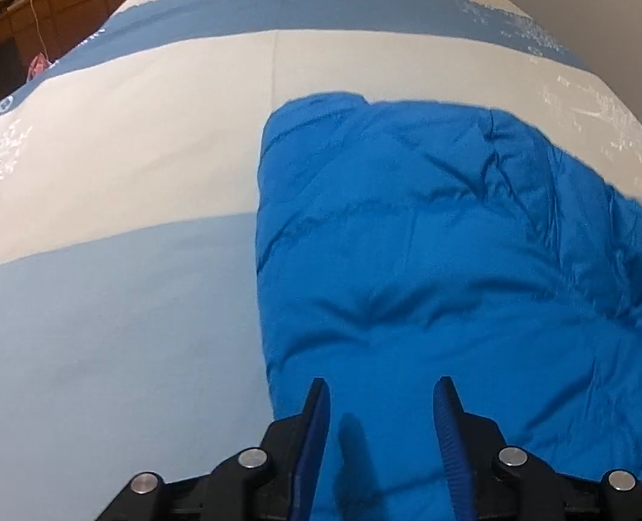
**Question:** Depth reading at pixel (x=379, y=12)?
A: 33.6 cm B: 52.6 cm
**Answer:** B

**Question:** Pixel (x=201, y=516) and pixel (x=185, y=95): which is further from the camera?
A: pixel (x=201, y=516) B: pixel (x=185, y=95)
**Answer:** B

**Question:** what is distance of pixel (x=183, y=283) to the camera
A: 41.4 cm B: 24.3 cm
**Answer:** B

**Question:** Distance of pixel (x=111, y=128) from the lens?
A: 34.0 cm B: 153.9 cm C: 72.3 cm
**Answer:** A

